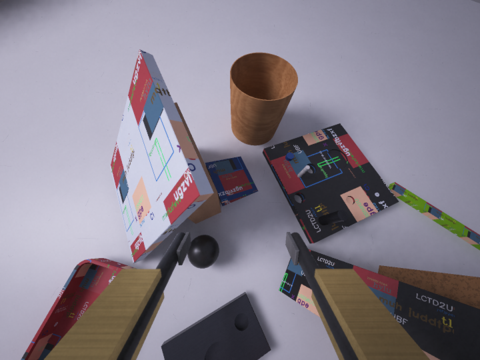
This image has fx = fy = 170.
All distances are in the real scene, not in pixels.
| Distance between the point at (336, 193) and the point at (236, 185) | 15.7 cm |
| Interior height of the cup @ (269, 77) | 9.8 cm |
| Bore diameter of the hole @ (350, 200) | 1.4 cm |
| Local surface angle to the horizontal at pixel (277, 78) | 88° |
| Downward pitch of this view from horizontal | 68° |
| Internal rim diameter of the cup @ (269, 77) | 8.8 cm |
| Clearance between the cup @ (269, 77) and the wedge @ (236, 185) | 2.7 cm |
